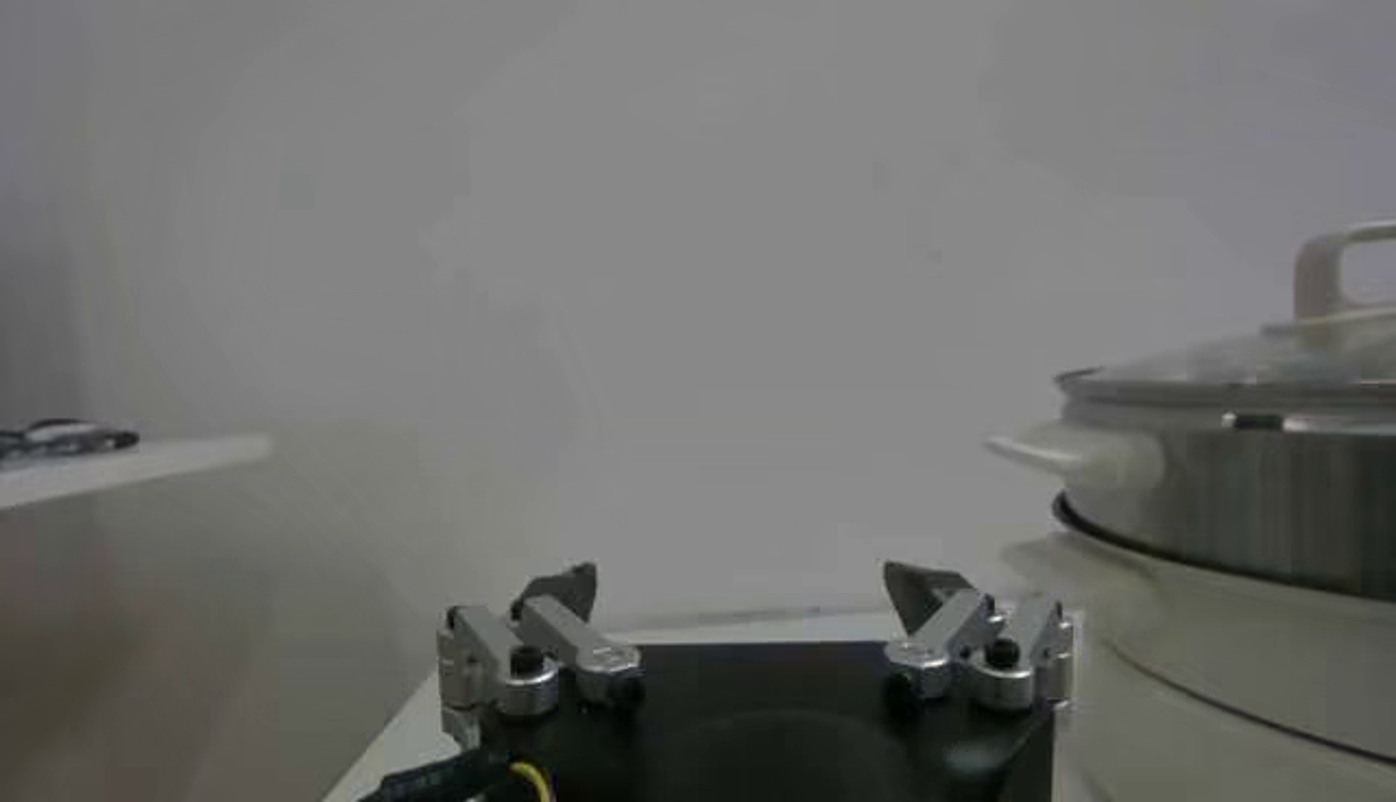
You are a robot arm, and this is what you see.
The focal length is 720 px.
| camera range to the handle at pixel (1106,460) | 30 centimetres |
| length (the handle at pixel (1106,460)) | 8 centimetres |
